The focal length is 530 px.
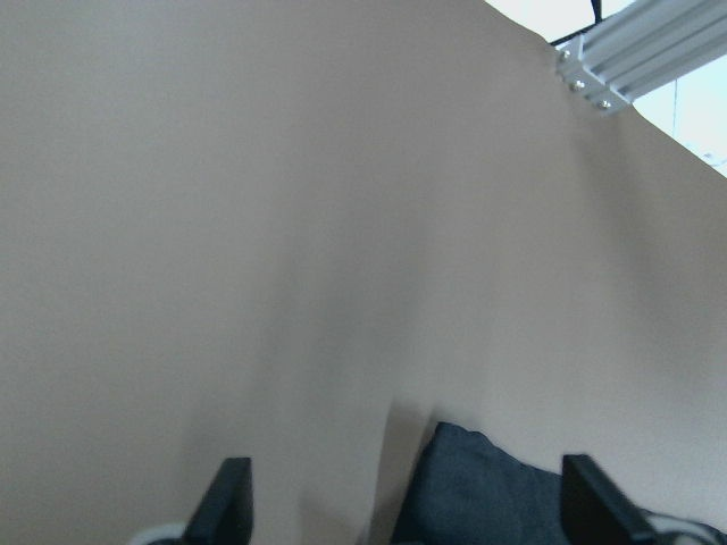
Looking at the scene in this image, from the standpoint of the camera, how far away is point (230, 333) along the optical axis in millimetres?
257

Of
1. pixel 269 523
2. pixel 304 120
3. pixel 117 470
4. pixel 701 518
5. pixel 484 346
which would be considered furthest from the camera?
pixel 701 518

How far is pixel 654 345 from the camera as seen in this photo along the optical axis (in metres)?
0.413

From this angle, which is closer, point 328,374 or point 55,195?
point 55,195

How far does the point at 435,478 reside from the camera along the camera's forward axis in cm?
28.7

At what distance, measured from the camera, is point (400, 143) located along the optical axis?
33.0cm

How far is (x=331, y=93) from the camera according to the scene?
314 millimetres

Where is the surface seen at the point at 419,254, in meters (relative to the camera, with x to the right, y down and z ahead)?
(0.034, -0.012, 0.319)

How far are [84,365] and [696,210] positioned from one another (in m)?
0.507

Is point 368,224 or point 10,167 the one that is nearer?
point 10,167

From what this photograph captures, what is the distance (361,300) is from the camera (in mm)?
294

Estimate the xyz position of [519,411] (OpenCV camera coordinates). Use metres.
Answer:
(0.098, 0.086, 0.333)

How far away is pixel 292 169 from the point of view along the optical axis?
0.291 meters

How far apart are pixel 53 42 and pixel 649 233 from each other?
0.436 metres

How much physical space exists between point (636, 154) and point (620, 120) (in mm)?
32

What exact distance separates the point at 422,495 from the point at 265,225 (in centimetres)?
16.5

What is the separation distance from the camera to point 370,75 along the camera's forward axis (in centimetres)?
33.1

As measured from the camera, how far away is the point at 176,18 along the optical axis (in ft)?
0.913

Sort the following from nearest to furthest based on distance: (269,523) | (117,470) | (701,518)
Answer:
(117,470) → (269,523) → (701,518)

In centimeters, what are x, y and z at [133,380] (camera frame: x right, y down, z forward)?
(-10.2, 4.7, 23.4)

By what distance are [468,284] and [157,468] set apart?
203mm

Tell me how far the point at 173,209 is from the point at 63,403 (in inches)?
3.87
